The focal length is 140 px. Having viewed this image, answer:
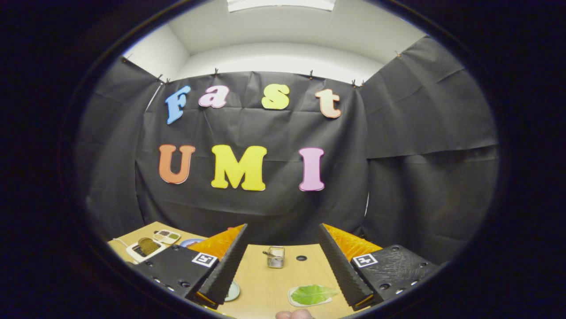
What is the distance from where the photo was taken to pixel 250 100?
0.91m

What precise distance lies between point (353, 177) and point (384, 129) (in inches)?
17.59

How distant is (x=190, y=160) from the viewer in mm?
820

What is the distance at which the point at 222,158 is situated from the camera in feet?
2.82

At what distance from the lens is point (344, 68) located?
1041 millimetres

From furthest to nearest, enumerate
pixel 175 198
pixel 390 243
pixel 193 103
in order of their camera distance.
pixel 193 103, pixel 175 198, pixel 390 243

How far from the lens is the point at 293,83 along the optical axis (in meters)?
0.96

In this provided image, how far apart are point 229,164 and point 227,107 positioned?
467 millimetres

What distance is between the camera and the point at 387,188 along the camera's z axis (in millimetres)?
712

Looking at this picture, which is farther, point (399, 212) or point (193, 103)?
point (193, 103)

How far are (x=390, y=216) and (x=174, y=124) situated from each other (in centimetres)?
166.8

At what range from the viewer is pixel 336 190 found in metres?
0.91

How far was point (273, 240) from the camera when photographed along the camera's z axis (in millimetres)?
838

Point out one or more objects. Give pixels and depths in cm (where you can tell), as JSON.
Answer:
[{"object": "toaster", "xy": [276, 257], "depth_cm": 51.6}, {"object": "plate", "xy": [233, 291]}, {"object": "leafy greens", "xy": [313, 294]}, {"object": "desk", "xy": [265, 283]}]

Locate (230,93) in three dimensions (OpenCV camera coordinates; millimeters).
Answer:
(-432, -599, 895)

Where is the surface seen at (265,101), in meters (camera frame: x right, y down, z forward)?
(-0.158, -0.495, 0.924)

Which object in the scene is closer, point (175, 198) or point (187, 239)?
point (187, 239)

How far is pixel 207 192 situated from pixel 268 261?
617 millimetres
